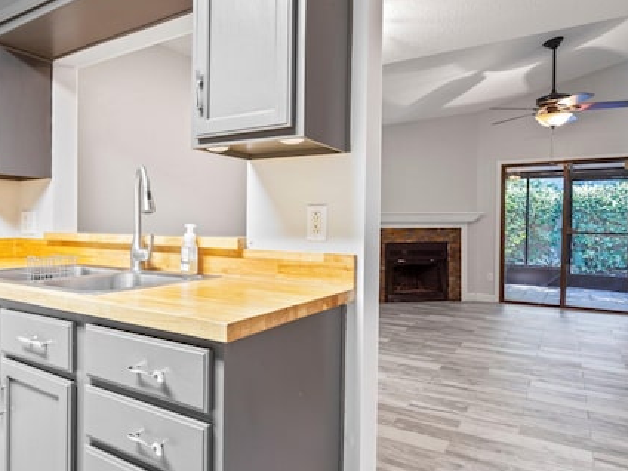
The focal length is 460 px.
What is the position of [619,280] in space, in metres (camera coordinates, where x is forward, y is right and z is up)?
(6.69, 3.96, -0.59)

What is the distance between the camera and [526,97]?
22.9 feet

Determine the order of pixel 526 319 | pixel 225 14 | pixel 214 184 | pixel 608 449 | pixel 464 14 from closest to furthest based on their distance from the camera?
pixel 225 14, pixel 608 449, pixel 464 14, pixel 214 184, pixel 526 319

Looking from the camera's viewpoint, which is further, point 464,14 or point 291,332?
point 464,14

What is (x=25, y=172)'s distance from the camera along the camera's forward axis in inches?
81.3

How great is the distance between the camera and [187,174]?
3.64m

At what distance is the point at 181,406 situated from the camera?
95cm

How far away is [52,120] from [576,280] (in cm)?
684

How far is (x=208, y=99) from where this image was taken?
127cm

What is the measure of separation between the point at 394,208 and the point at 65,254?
20.2ft

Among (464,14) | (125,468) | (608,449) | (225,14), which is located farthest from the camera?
(464,14)

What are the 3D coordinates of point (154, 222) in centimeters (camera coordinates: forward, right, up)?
(334, -121, 10)

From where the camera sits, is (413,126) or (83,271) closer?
(83,271)

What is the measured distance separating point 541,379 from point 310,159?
2950mm

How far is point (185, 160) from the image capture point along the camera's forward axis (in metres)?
3.61

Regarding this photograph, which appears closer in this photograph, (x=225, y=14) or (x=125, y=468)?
(x=125, y=468)

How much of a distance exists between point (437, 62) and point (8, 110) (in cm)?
382

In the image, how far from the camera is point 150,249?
1.83 metres

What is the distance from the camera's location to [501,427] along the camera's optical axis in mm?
2724

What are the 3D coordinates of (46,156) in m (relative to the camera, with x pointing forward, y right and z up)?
(2.16, -1.35, 0.40)

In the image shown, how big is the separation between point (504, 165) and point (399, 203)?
157cm

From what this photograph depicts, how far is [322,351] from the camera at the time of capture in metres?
1.31

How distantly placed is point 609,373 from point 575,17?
2604mm
